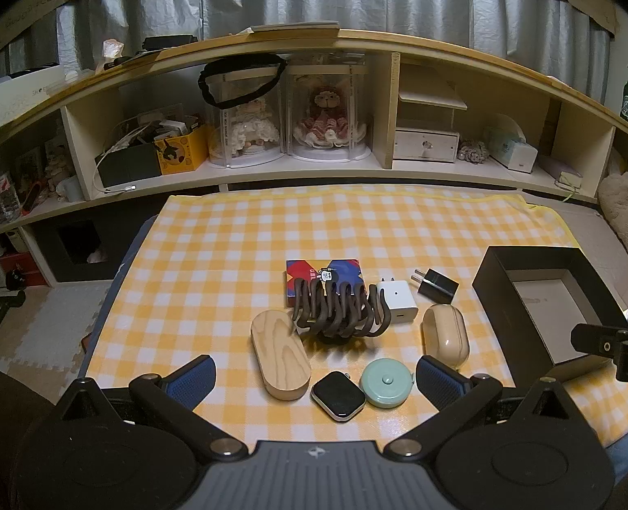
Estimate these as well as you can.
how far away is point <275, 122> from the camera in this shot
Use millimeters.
640 mm
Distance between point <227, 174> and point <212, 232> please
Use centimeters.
22.7 cm
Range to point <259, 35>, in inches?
16.7 in
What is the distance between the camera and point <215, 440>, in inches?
2.3 in
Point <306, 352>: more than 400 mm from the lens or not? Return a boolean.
false
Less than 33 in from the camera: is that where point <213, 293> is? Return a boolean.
true
